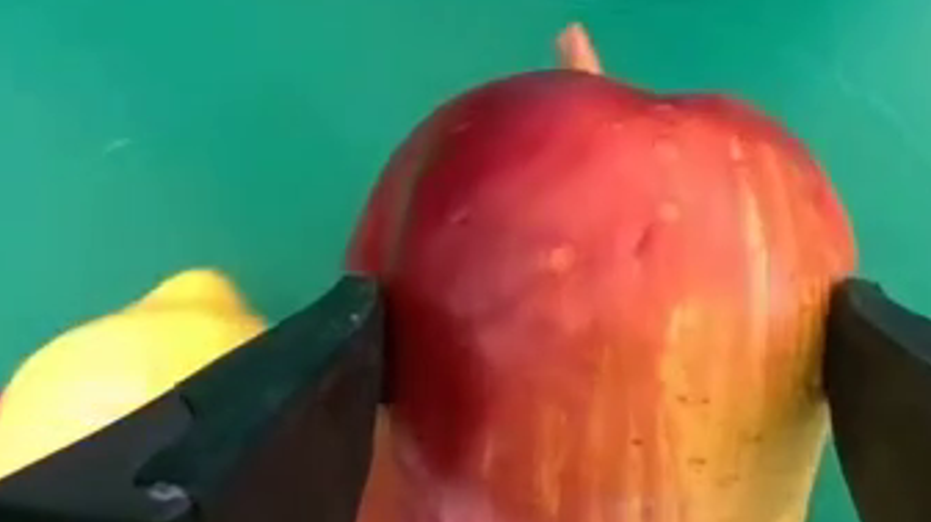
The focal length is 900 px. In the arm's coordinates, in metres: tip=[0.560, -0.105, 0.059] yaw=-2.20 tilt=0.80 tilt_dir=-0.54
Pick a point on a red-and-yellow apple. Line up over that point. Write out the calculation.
Red-and-yellow apple: pixel (606, 346)
Where the gripper would land: (612, 314)
Error right in the picture ~ 0.000 m
Error up in the picture ~ -0.006 m
Picture right, in the arm's axes = (cos(yaw), sin(yaw)) = (cos(-2.20), sin(-2.20)) = (-0.589, -0.808)
Picture up, in the arm's axes = (-sin(yaw), cos(yaw)) = (0.808, -0.589)
Move = error right * picture right + error up * picture up = 0.000 * (-0.589, -0.808) + (-0.006) * (0.808, -0.589) = (-0.005, 0.004) m
Goal = tip + move = (0.560, -0.105) + (-0.005, 0.004) = (0.555, -0.101) m
Length of the move = sqrt((-0.005)**2 + 0.004**2) = 0.006 m
Lined up to begin with (within 0.02 m)? 0.006 < 0.02, so yes
